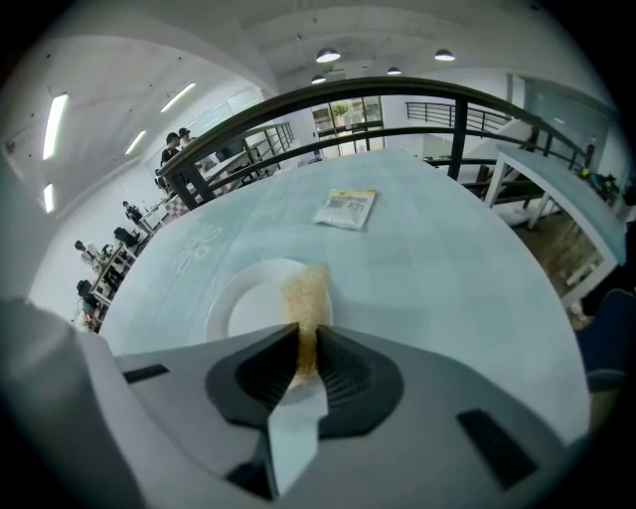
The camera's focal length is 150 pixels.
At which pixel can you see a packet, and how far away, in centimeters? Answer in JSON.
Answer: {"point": [346, 209], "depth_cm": 23.9}
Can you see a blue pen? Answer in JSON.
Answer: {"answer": false}
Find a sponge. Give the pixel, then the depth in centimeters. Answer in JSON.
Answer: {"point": [306, 295], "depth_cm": 10.3}
